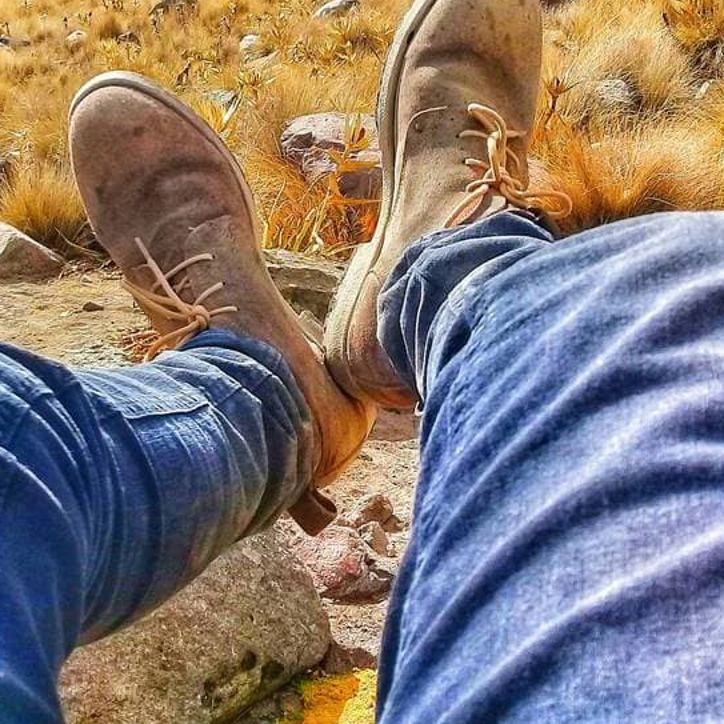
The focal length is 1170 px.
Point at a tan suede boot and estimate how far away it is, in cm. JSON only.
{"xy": [196, 250], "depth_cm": 67.3}
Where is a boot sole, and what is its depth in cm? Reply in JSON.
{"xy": [390, 186], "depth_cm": 71.5}
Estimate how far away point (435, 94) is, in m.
0.728
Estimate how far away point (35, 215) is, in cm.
101.6
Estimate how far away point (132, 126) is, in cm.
73.2
